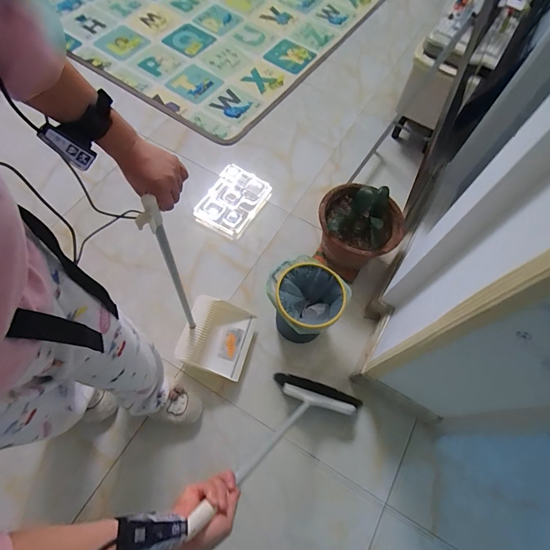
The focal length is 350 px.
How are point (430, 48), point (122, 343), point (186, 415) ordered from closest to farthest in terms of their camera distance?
point (122, 343) → point (186, 415) → point (430, 48)

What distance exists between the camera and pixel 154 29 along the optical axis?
81.79 inches

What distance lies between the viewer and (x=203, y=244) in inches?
57.53

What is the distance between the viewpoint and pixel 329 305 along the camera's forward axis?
3.986 ft

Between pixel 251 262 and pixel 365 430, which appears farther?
pixel 251 262

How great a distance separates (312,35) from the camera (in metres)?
2.20

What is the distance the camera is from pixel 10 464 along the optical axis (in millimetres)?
1134

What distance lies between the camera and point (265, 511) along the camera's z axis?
111.5cm

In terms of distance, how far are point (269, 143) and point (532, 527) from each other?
1957 millimetres

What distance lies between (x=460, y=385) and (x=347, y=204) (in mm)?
769

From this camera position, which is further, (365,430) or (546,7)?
(546,7)

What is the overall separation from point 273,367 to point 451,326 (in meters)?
0.74

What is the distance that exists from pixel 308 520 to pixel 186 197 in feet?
4.58

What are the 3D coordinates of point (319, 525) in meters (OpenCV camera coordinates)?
(0.141, 0.785, 1.090)

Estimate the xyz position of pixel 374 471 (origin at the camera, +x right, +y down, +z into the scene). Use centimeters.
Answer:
(33.4, 65.6, 116.3)

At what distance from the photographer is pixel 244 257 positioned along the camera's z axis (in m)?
1.47

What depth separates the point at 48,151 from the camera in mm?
1282

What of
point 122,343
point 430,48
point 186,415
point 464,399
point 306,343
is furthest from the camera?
point 430,48

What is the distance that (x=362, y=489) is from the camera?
113.4 cm

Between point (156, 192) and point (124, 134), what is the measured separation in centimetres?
9.3

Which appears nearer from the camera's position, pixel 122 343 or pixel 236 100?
pixel 122 343

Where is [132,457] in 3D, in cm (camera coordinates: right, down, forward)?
(-46.6, 59.6, 113.3)

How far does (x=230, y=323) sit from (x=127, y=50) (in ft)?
5.63
